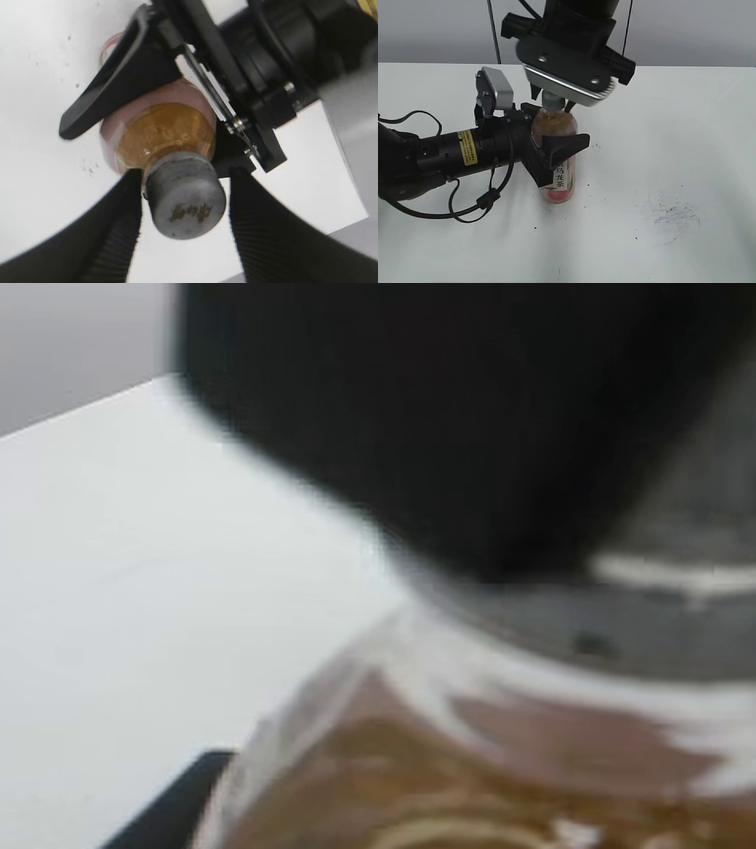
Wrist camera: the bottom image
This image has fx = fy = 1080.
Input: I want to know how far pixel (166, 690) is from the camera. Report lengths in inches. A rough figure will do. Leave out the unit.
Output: 15
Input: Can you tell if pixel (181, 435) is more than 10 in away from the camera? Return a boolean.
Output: True
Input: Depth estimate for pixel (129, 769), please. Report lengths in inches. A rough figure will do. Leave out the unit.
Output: 14
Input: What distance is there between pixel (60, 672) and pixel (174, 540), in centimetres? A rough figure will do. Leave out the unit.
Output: 11
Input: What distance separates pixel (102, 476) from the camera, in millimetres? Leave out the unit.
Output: 542
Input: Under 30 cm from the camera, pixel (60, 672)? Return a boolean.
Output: False
